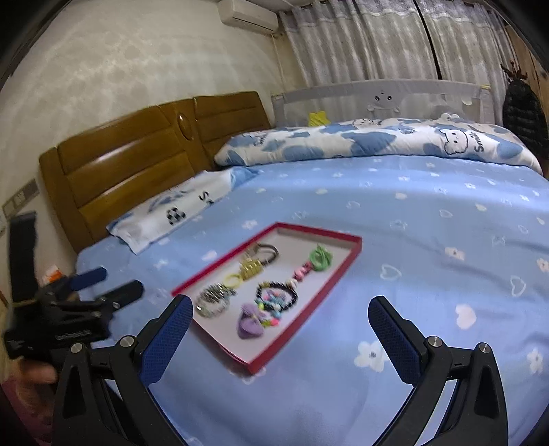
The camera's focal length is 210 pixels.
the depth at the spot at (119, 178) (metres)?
0.781 m
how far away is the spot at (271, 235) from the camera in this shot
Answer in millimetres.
475 mm
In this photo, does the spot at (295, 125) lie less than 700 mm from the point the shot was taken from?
no
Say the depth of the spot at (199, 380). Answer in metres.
0.195 m
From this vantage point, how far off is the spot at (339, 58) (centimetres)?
157.0 cm
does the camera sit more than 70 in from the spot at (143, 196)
no
